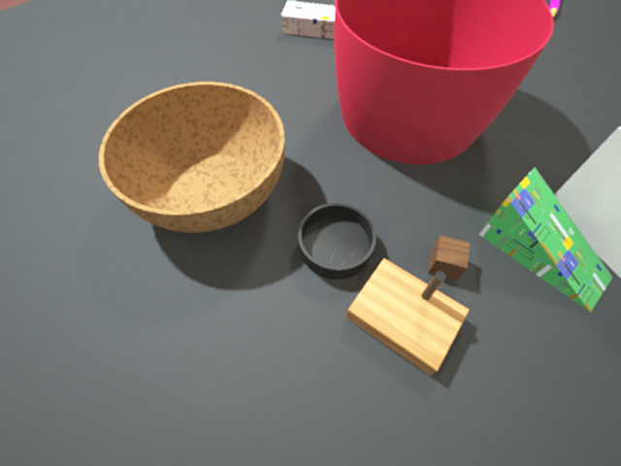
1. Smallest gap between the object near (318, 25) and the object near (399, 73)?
0.071 meters
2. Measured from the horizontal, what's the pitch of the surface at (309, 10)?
0°
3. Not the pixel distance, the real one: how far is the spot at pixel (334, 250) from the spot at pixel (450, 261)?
0.088 meters
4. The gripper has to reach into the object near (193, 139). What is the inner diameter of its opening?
0.133 meters
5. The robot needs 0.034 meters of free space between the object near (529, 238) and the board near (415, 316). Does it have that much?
Yes
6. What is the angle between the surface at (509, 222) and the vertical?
0°
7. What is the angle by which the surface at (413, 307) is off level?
0°
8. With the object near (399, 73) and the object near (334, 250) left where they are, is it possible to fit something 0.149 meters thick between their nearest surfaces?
No
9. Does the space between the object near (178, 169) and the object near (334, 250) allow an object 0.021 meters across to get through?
Yes
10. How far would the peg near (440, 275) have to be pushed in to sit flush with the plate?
0.034 meters
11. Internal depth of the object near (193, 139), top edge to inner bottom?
0.057 meters
